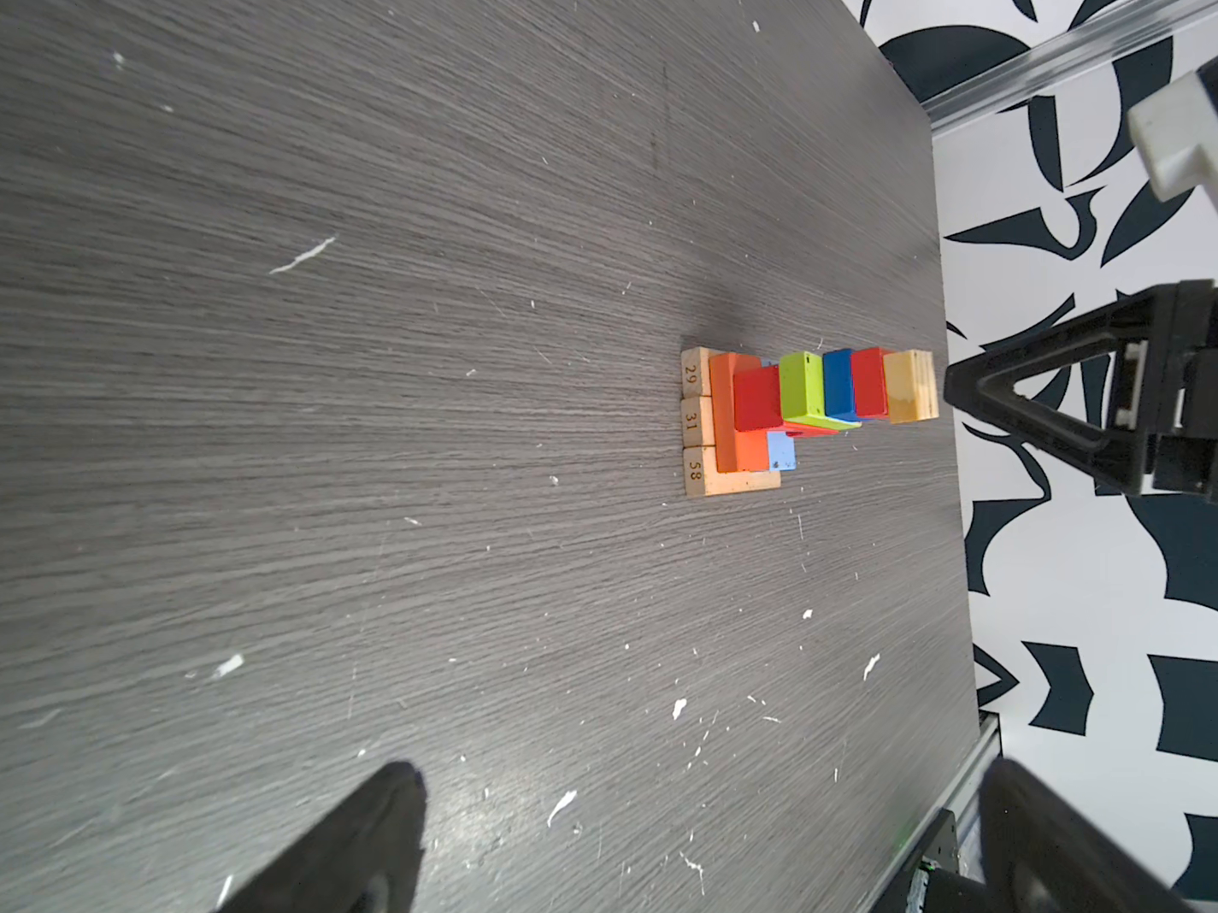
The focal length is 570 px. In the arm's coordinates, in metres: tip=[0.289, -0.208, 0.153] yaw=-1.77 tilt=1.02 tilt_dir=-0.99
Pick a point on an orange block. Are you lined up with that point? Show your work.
Orange block: at (738, 446)
Going straight down, the gripper lands at: (357, 692)
Offset right in the picture ≈ 0.164 m
Offset up in the picture ≈ 0.096 m
Picture right, in the arm's axes = (cos(yaw), sin(yaw)) = (cos(-1.77), sin(-1.77)) = (-0.198, -0.980)
Picture up, in the arm's axes = (-sin(yaw), cos(yaw)) = (0.980, -0.198)
Move = offset right × picture right + offset up × picture up = 0.164 × (-0.198, -0.980) + 0.096 × (0.980, -0.198) = (0.062, -0.180) m
Target = tip + move = (0.289, -0.208) + (0.062, -0.180) = (0.351, -0.388) m
Distance to move = √(0.062² + (-0.180)²) = 0.190 m
Lined up (within 0.02 m)? 0.190 ≥ 0.02, so no
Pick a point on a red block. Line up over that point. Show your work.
Red block: at (870, 357)
Going straight down, the gripper lands at: (357, 692)
Offset right in the picture ≈ 0.175 m
Offset up in the picture ≈ 0.129 m
Picture right, in the arm's axes = (cos(yaw), sin(yaw)) = (cos(-1.77), sin(-1.77)) = (-0.198, -0.980)
Picture up, in the arm's axes = (-sin(yaw), cos(yaw)) = (0.980, -0.198)
Move = offset right × picture right + offset up × picture up = 0.175 × (-0.198, -0.980) + 0.129 × (0.980, -0.198) = (0.092, -0.197) m
Target = tip + move = (0.289, -0.208) + (0.092, -0.197) = (0.381, -0.405) m
Distance to move = √(0.092² + (-0.197)²) = 0.217 m
Lined up before the move (within 0.02 m)? 0.217 ≥ 0.02, so no
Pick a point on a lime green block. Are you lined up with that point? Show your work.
Lime green block: at (802, 365)
Going straight down, the gripper lands at: (357, 692)
Offset right in the picture ≈ 0.154 m
Offset up in the picture ≈ 0.125 m
Picture right, in the arm's axes = (cos(yaw), sin(yaw)) = (cos(-1.77), sin(-1.77)) = (-0.198, -0.980)
Picture up, in the arm's axes = (-sin(yaw), cos(yaw)) = (0.980, -0.198)
Move = offset right × picture right + offset up × picture up = 0.154 × (-0.198, -0.980) + 0.125 × (0.980, -0.198) = (0.092, -0.176) m
Target = tip + move = (0.289, -0.208) + (0.092, -0.176) = (0.381, -0.384) m
Distance to move = √(0.092² + (-0.176)²) = 0.199 m
Lined up (within 0.02 m)? 0.199 ≥ 0.02, so no
